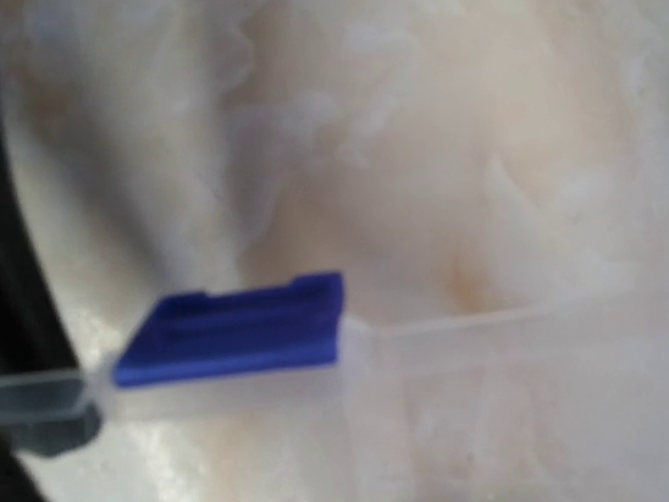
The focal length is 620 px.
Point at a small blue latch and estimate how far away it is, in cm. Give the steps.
Location: (277, 329)
Opposite edges: (132, 341), (338, 318)
Size in pixels = sqrt((338 - 132)^2 + (341 - 318)^2) = 207 px
Actual size ≈ 2.4 cm
Distance from the camera = focal length * actual size / size in pixels = 620 * 2.4 / 207 = 7.2 cm
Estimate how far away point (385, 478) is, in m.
0.113
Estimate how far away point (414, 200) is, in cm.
11.5
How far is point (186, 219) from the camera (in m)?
0.116
